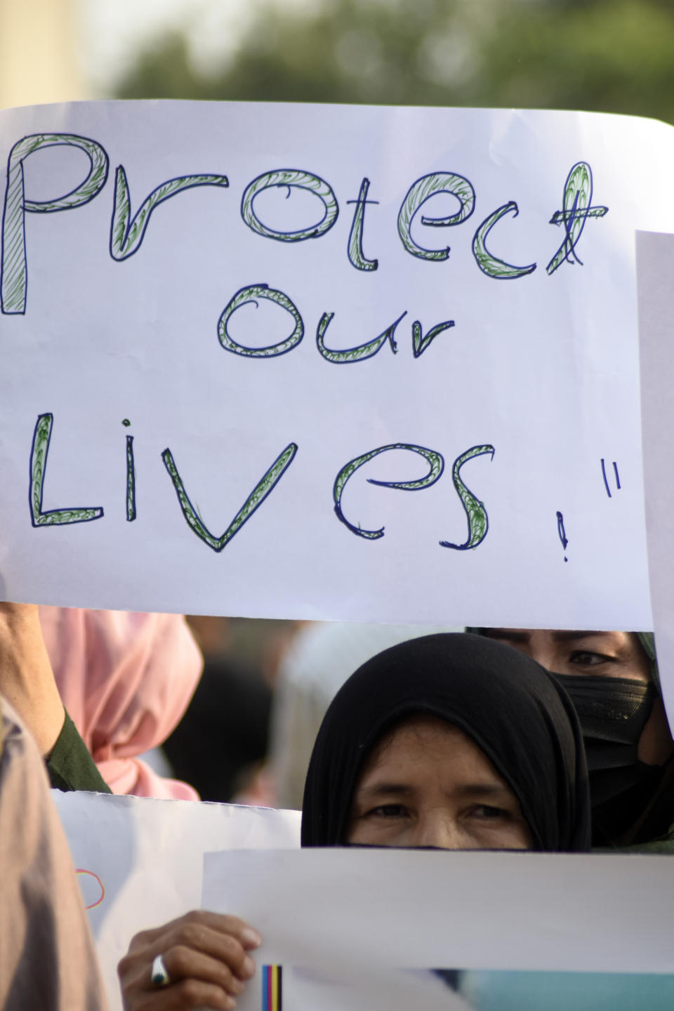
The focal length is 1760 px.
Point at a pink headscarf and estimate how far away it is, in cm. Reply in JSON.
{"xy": [124, 687], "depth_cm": 179.1}
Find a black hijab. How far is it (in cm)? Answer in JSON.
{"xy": [470, 705], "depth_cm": 128.8}
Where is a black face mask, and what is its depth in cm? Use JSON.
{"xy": [613, 749], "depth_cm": 148.0}
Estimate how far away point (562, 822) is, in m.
1.301
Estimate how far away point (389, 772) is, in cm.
126.9
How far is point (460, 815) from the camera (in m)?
1.252
